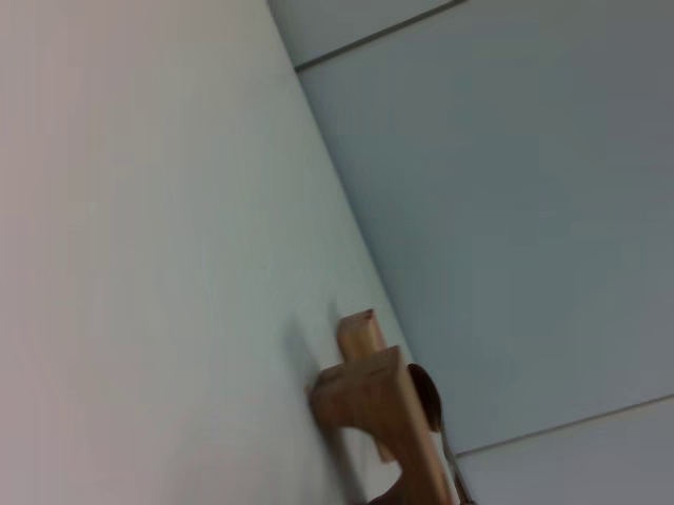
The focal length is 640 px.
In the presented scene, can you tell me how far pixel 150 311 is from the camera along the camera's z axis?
0.398ft

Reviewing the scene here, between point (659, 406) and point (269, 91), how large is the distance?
47.3 cm

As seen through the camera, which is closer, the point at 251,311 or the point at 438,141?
the point at 251,311

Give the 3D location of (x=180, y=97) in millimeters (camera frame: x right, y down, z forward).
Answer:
(-43, -45, 184)

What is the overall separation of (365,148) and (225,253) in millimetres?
330

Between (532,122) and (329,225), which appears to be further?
(532,122)

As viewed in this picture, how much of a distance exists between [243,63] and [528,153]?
27.0cm

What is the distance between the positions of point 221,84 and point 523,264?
35.8 cm

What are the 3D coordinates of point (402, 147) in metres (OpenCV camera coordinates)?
(0.055, -0.082, 0.487)

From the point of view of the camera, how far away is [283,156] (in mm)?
306

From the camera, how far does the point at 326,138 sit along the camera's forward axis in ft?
1.596

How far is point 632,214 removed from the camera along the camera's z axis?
0.506m

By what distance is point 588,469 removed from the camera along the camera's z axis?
631mm

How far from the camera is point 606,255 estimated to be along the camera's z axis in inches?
20.52

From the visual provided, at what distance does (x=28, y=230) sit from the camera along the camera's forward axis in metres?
0.095

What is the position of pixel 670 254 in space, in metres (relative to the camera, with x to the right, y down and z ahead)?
(0.273, -0.001, 0.520)

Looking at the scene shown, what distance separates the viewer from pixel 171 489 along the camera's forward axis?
0.107 metres

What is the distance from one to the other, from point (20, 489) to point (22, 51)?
73mm

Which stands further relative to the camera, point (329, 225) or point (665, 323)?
point (665, 323)

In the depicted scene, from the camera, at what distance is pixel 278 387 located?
17.6 cm

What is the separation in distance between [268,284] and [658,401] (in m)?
0.513

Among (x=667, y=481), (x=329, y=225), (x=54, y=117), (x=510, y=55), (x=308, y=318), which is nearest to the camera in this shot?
(x=54, y=117)

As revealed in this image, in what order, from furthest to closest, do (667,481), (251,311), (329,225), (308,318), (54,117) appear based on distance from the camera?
(667,481)
(329,225)
(308,318)
(251,311)
(54,117)
